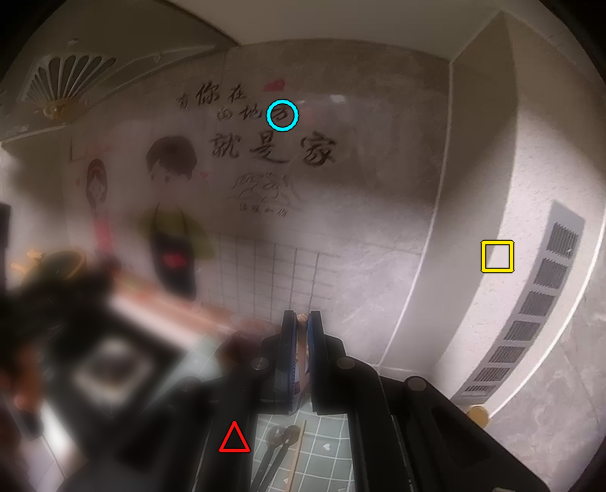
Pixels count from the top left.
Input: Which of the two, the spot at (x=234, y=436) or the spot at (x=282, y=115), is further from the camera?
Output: the spot at (x=282, y=115)
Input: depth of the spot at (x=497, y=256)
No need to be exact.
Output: 154 millimetres
